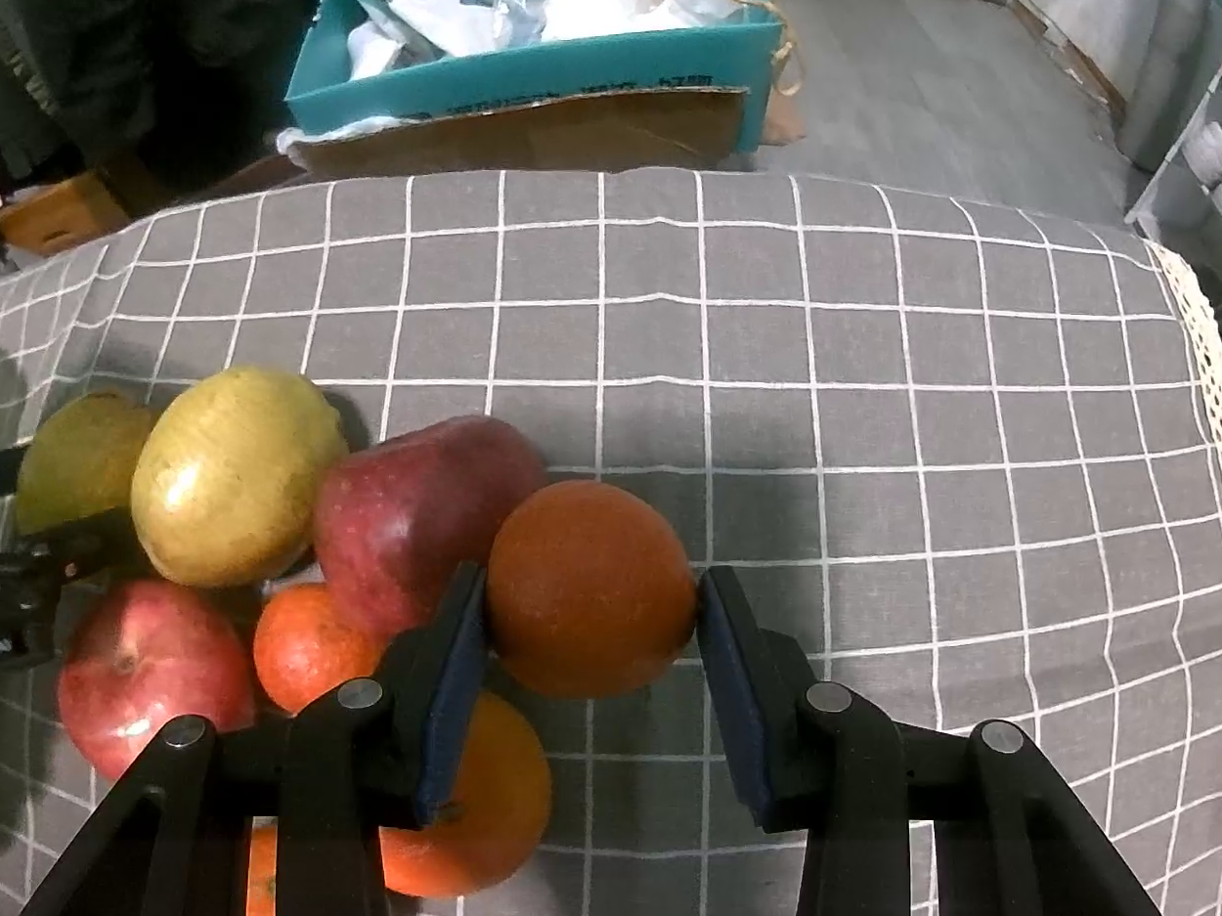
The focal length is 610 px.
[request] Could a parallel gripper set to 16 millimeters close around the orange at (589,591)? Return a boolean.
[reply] False
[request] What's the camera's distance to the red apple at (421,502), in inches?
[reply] 5.5 inches
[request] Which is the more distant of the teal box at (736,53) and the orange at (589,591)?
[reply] The teal box
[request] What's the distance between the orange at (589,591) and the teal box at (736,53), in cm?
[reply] 39.0 centimeters
